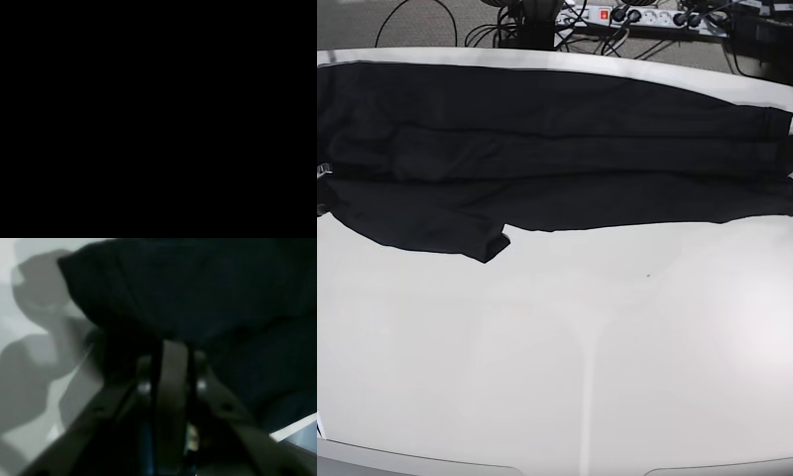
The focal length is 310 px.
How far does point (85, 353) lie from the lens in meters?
0.155

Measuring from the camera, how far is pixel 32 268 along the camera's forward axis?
132 mm

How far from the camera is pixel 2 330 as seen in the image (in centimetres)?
13.1

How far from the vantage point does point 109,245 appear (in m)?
0.149

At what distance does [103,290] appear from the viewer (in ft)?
0.463

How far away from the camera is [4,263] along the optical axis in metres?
0.126

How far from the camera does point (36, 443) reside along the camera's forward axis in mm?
152

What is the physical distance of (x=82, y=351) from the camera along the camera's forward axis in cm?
15.4

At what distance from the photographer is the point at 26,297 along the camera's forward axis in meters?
0.134
